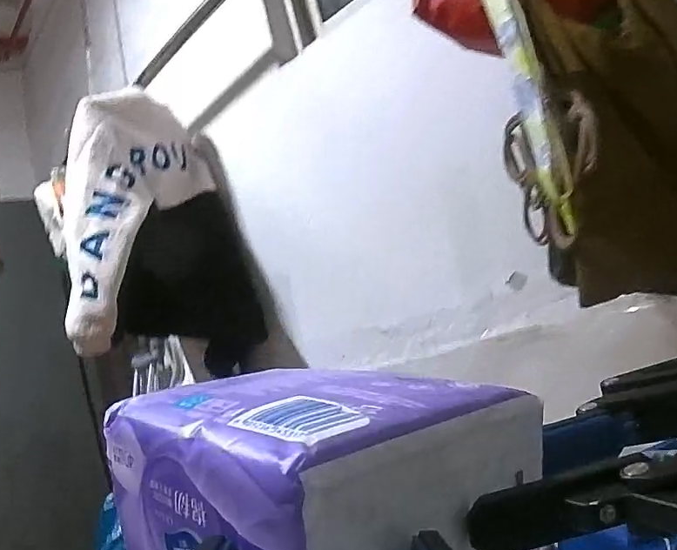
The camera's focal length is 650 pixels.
the purple tissue pack seen at x=313, y=479 depth value	14.6 cm
the spot at pixel x=271, y=317 distance from lens	152.0 cm
depth separation the spot at pixel x=376, y=508 to the spot at pixel x=588, y=77	48.5 cm
depth reading for the spot at pixel x=249, y=480	15.4 cm
proximity winner the spot at pixel x=25, y=74 vs the spot at pixel x=465, y=44	the spot at pixel x=465, y=44
the spot at pixel x=428, y=126 depth (from camera)	111.4 cm
d(the purple tissue pack seen at x=313, y=479, the spot at pixel x=465, y=44)	80.9 cm
